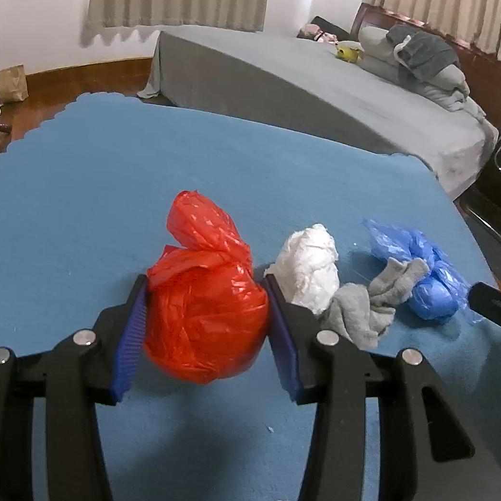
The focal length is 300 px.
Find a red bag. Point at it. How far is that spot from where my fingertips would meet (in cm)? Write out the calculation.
Where the fingertips would meet: at (207, 288), depth ~ 13.1 cm
Red bag: at (208, 311), depth ~ 10.3 cm
Forward = object depth - fingertip depth = 10.3 - 13.1 = -2.8 cm
Right of the fingertips ~ 0.0 cm
Down from the fingertips ~ 0.2 cm
Total distance = sqrt(forward**2 + right**2 + down**2) = sqrt((-2.8)**2 + 0.0**2 + 0.2**2) = 2.8 cm
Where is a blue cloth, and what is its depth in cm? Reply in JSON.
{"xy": [48, 235], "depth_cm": 20.8}
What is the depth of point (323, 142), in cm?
36.9
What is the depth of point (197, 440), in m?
0.115
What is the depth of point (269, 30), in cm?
251.6
